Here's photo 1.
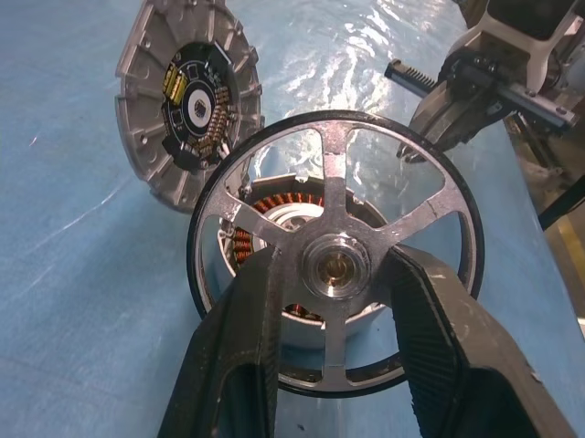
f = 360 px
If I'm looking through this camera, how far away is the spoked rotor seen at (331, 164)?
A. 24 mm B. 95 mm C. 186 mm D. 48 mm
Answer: B. 95 mm
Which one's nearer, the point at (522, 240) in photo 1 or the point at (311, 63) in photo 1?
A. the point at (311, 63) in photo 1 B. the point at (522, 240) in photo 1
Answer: B. the point at (522, 240) in photo 1
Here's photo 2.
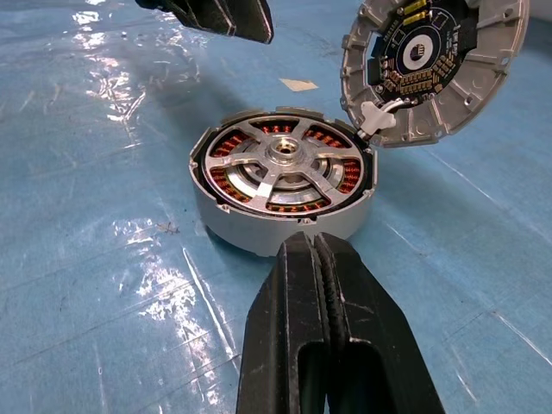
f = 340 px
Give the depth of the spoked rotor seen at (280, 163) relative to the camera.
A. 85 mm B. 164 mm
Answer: B. 164 mm
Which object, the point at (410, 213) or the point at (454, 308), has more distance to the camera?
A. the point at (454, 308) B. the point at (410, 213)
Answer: B. the point at (410, 213)
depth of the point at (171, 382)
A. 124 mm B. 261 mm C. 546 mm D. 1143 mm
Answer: A. 124 mm
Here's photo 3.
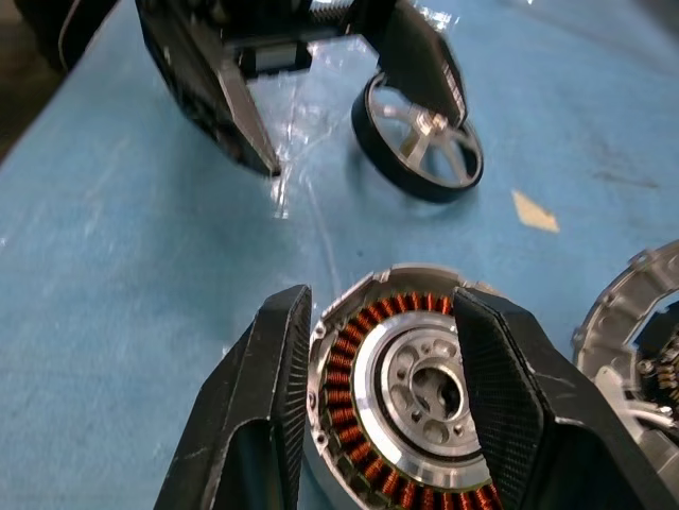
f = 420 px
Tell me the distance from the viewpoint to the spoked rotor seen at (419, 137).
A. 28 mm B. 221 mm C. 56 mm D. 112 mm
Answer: B. 221 mm
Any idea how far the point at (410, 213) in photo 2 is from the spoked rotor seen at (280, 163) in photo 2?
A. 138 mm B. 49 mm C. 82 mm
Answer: C. 82 mm
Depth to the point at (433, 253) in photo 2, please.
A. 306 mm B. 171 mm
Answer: B. 171 mm
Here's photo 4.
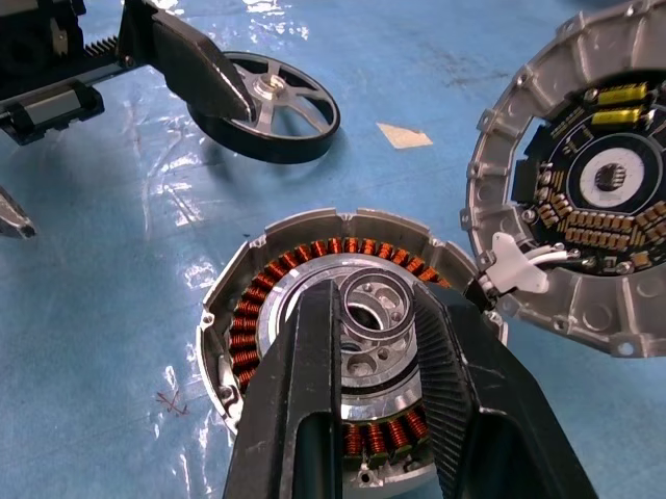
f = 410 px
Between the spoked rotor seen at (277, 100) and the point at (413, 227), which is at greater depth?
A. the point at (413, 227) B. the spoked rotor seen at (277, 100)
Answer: B. the spoked rotor seen at (277, 100)
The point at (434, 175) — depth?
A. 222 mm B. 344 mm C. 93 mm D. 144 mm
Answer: A. 222 mm
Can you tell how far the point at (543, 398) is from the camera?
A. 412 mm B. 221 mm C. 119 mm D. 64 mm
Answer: D. 64 mm
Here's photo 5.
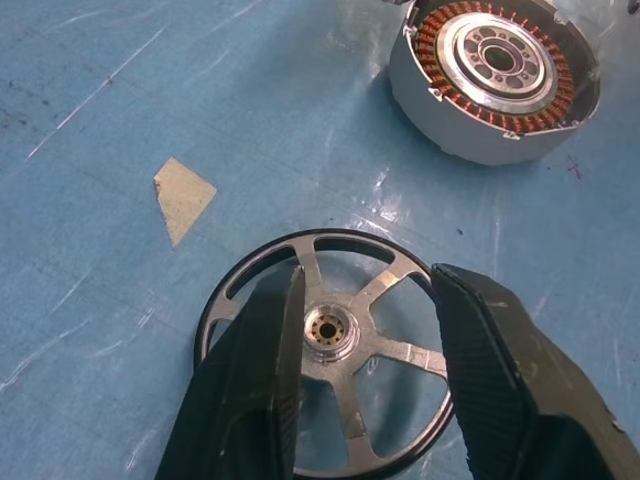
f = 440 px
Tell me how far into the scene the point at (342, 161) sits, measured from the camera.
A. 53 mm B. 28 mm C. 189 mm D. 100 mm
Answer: C. 189 mm
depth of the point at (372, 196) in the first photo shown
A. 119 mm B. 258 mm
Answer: B. 258 mm
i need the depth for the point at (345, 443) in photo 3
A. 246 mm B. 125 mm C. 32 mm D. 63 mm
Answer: B. 125 mm
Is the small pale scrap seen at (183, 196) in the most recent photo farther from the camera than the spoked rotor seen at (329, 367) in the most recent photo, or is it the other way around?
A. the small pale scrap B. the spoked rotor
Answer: A. the small pale scrap
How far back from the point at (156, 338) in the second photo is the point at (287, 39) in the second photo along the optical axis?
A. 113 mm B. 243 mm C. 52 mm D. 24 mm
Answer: B. 243 mm
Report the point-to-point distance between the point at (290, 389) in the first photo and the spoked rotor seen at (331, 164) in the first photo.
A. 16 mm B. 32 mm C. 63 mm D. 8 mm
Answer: C. 63 mm
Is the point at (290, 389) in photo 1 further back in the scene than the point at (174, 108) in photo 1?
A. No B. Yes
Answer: A. No
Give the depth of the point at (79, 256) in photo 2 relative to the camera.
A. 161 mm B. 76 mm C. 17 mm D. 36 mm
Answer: A. 161 mm
